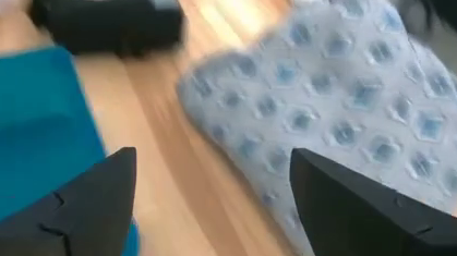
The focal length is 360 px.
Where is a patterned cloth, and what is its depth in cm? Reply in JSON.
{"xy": [338, 90], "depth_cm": 24.1}
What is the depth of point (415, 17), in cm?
202.3
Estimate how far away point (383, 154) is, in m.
0.222
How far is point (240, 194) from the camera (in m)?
0.277
